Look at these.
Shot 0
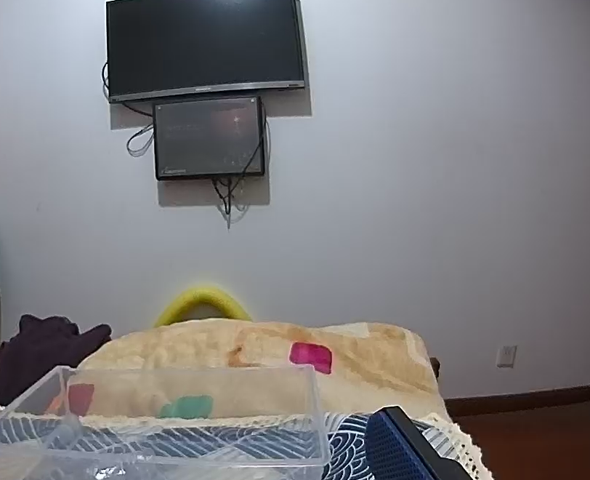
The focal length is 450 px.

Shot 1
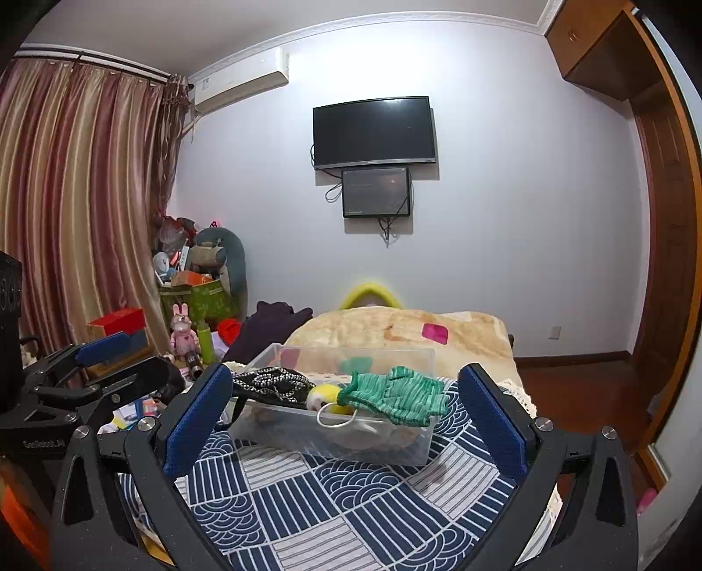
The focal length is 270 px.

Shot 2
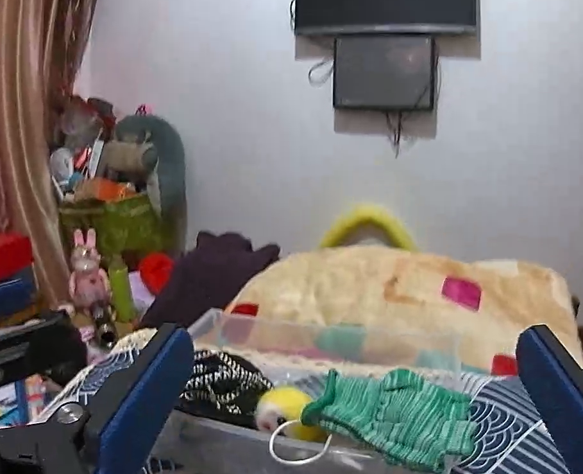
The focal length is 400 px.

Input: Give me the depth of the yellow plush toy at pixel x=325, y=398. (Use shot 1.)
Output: 0.27 metres
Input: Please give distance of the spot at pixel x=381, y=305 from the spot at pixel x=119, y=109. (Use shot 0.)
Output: 1.25 metres
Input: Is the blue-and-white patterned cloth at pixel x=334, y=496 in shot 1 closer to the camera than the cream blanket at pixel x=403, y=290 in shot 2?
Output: Yes
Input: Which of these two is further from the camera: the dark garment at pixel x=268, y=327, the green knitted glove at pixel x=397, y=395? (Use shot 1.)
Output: The dark garment
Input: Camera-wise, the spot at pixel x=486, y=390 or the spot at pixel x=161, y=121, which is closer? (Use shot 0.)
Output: The spot at pixel x=161, y=121
